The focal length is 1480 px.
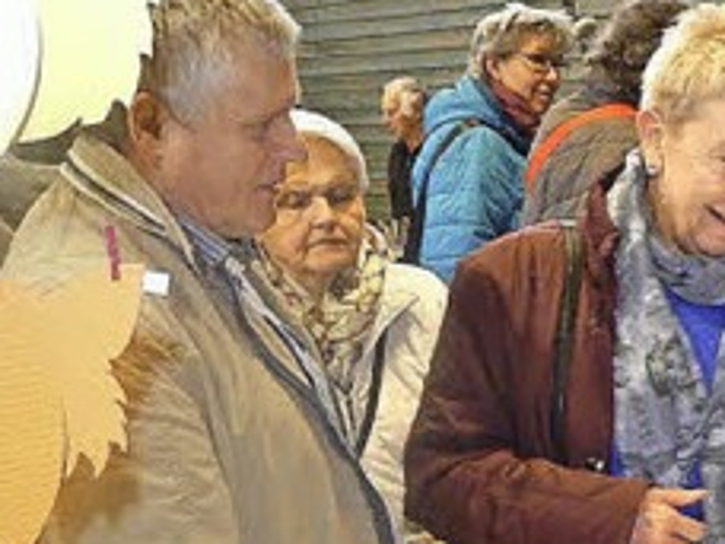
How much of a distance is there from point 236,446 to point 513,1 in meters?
0.62

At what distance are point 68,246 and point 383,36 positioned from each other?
47 cm

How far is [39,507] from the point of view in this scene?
0.79m

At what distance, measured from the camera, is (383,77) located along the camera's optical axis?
1.18 metres

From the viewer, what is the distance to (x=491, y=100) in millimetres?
1305

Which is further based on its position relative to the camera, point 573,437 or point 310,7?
point 573,437

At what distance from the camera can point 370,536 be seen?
1045 mm

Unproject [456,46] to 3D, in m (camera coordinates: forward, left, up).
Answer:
(1.34, -0.08, 0.20)

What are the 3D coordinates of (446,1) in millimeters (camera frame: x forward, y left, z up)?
(1357, -77, 242)

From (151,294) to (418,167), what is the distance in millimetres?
467

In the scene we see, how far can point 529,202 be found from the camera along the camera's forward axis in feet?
4.44

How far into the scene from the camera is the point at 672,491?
1.30 metres

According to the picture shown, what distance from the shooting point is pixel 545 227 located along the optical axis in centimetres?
135

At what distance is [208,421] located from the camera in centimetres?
89

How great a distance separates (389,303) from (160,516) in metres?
0.44

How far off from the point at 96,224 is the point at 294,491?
0.77 ft

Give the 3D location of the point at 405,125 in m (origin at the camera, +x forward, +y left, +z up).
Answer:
(1.23, -0.04, 0.12)

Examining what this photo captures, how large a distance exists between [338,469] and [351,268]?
188 mm

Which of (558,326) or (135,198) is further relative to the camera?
(558,326)

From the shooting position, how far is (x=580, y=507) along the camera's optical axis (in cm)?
130

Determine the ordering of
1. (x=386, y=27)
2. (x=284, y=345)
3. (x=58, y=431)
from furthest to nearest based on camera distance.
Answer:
(x=386, y=27)
(x=284, y=345)
(x=58, y=431)

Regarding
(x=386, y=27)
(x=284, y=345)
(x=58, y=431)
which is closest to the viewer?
(x=58, y=431)

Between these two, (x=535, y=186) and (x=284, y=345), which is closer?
(x=284, y=345)
